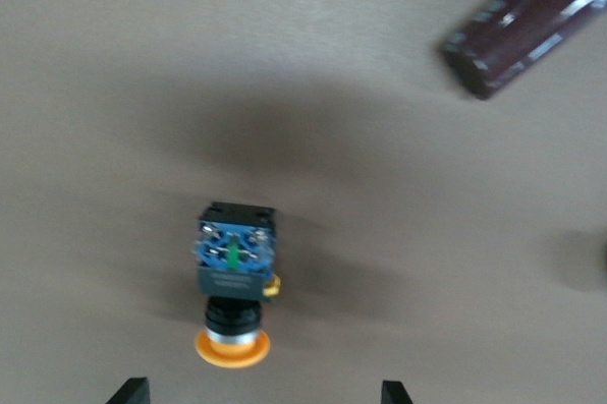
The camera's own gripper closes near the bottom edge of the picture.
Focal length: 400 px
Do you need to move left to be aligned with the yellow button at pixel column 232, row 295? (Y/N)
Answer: Y.
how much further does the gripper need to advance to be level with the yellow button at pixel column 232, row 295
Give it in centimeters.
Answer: 2.9 centimeters.
